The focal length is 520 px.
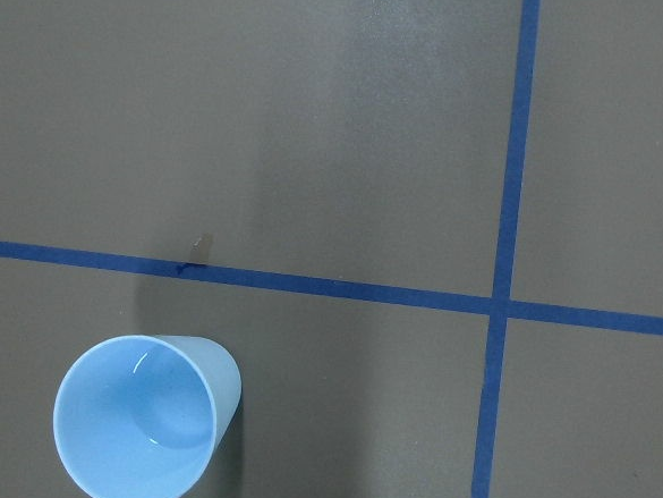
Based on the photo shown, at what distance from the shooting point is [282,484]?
31.0cm

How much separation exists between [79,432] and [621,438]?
28.6 cm

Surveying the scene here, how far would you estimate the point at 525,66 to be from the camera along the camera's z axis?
30.3 centimetres

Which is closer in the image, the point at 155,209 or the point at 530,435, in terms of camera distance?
the point at 530,435

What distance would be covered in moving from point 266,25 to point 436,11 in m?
0.10

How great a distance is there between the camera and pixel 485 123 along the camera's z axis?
0.30 metres

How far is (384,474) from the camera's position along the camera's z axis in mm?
305

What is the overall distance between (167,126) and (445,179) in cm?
17.3

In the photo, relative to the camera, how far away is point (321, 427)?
0.31 meters

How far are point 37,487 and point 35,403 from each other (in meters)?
0.05

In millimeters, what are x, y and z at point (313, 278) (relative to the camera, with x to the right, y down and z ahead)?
(-11, 18, 311)

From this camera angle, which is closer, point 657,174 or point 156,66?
point 657,174

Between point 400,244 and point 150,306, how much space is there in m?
0.16

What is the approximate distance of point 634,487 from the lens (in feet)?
0.96

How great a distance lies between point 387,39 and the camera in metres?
0.31

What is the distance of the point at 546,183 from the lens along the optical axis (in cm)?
30.1

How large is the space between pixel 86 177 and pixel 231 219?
9.7 cm

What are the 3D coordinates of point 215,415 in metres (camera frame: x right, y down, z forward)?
(-0.051, 0.074, 0.233)

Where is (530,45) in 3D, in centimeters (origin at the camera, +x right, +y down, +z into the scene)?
(11.6, -11.8, 30.3)

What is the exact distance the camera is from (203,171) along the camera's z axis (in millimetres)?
318
